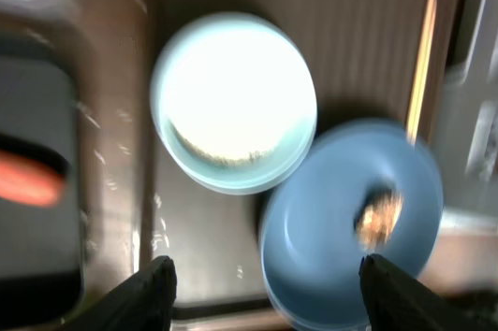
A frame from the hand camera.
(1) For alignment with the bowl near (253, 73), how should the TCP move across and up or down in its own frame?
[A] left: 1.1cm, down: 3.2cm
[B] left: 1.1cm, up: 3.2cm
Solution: [B]
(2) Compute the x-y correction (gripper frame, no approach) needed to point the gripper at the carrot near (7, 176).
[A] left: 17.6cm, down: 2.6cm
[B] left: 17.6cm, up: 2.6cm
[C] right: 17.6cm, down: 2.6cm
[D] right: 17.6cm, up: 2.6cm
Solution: [A]
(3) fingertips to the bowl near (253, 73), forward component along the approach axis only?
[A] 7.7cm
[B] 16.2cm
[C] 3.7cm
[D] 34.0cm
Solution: [B]
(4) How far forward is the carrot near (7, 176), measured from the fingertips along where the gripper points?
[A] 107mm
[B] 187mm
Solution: [A]
